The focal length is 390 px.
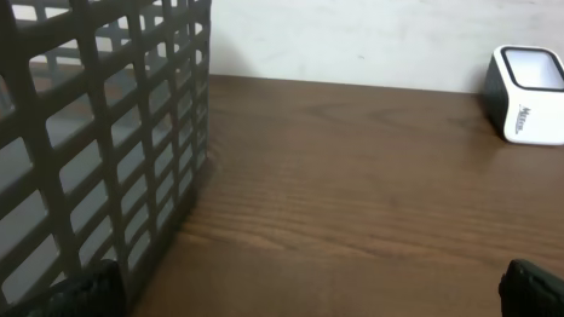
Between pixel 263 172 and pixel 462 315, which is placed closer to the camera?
pixel 462 315

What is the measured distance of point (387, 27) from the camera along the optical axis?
0.552 meters

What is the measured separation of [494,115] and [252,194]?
1.130 ft

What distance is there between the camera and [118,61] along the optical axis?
19.2cm

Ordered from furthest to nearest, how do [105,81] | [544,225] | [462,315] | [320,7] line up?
[320,7]
[544,225]
[462,315]
[105,81]

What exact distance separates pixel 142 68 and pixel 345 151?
0.285 metres

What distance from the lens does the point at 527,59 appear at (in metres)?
0.478

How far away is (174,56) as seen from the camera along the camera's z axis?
0.829 feet

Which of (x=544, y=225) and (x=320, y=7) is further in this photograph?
(x=320, y=7)

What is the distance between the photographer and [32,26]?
0.456 ft

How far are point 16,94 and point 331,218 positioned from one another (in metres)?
0.273

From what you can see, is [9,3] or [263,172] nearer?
[9,3]

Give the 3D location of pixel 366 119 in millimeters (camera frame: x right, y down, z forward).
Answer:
(113, -53, 518)

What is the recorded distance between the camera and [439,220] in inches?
14.04

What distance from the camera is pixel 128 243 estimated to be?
0.249m

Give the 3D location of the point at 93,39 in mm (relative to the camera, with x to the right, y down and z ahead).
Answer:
(-80, -51, 171)

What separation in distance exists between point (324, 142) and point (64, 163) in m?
0.335

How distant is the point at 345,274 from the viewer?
0.309 meters

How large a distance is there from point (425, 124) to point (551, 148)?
152 mm

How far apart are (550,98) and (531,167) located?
0.085m

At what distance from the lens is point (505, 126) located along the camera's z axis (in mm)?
455

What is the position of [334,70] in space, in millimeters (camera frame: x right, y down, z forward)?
(82, -136, 601)

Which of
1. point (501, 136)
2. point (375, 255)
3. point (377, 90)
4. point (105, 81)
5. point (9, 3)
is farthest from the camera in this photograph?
point (377, 90)
